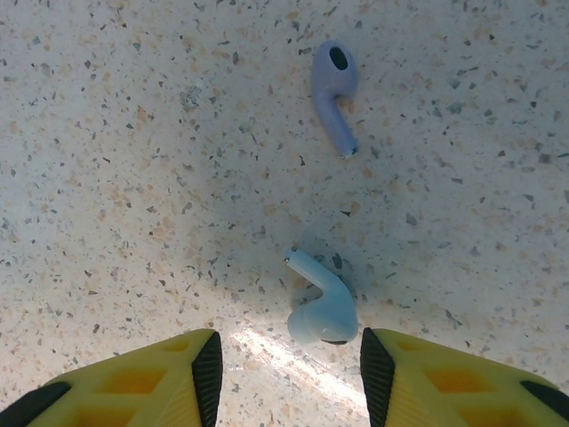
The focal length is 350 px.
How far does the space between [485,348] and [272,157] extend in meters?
0.091

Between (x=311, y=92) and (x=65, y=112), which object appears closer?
(x=311, y=92)

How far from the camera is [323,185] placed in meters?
0.111

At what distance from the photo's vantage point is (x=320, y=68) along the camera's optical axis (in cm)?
9.5

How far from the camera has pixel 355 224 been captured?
0.111 m

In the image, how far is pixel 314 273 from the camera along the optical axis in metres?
0.112

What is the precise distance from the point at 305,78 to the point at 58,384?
99 mm

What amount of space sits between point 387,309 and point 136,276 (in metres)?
0.090

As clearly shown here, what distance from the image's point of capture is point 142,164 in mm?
122

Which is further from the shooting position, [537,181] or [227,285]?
[227,285]

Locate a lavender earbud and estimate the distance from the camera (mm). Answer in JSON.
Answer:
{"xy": [333, 93], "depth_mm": 100}

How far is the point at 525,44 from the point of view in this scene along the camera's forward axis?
96 mm

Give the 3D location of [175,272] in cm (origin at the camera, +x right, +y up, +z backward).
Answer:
(-4.0, -2.0, -12.5)

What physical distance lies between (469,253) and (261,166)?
0.231ft

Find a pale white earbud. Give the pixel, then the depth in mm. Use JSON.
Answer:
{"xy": [322, 306], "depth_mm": 107}

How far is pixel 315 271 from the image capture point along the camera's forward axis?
0.112m

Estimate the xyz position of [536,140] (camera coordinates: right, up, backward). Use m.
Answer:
(0.072, 0.022, -0.099)

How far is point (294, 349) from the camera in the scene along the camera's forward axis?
120mm

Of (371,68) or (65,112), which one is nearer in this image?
(371,68)
